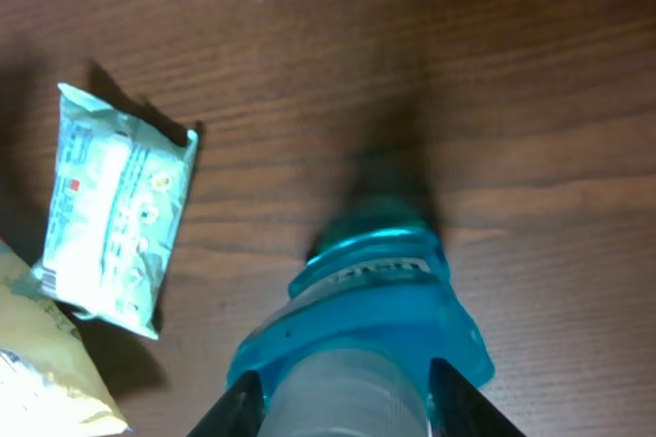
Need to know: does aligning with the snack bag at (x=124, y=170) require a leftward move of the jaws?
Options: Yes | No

Yes

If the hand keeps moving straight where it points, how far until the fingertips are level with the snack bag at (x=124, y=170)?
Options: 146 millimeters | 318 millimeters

146 millimeters

